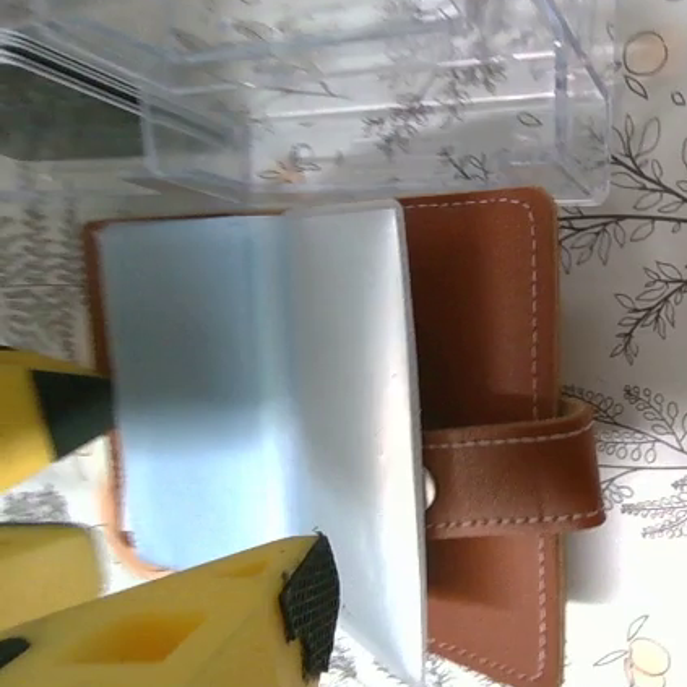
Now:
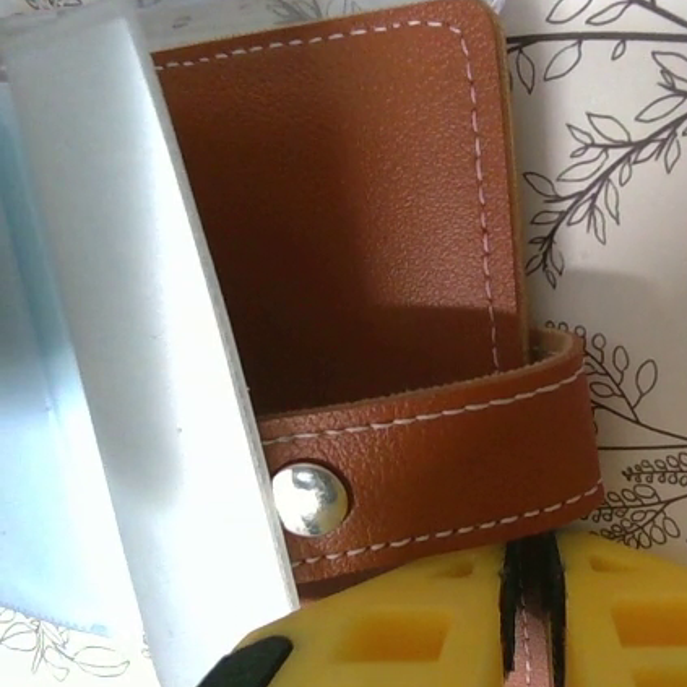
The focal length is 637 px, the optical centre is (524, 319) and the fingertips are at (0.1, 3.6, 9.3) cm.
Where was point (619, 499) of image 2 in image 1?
[669, 502]
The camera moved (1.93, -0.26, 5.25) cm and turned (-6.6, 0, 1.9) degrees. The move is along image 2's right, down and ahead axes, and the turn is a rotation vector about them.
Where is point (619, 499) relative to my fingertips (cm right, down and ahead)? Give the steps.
Match in image 1: (669, 502)
Lens distortion: small
With the camera's turn undone = (669, 502) rotated by (6.6, 0, -1.9) degrees = (670, 420)
Parallax in y = 420 - 499 = -79 px
Pixels from centre = 420 - 319 = 101 px
Depth = (focal length * move down - pixels from centre * move ahead) / parallax = (637 * (-0.26) - 101 * 5.25) / (-79) = (-165.62 - 530.25) / (-79) = -695.87 / (-79) = 8.8 cm
Right of the camera = (x - centre x) * depth / focal length = (619 - 524) * 8.8 / 637 = 1.3 cm
Down from the camera = (y - centre y) * depth / focal length = (499 - 319) * 8.8 / 637 = 2.5 cm
Offset = (right, down, depth) - fingertips = (1.3, 2.5, 8.8) - (0.1, 3.6, 9.3) = (1.2, -1.1, -0.5) cm
Between the fingers? maybe
